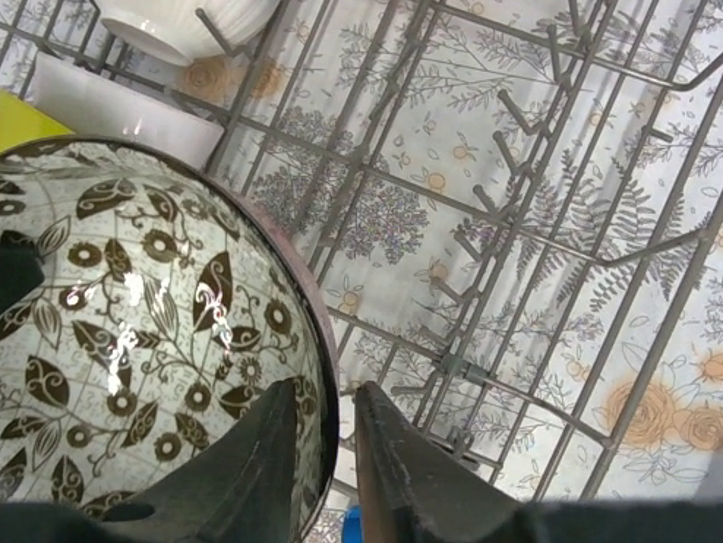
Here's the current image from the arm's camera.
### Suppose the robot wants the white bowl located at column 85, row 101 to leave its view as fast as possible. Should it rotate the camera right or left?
right

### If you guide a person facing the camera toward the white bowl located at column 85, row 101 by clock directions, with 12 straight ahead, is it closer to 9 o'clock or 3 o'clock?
3 o'clock

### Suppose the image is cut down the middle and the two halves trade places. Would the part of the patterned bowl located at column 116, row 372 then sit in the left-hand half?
no

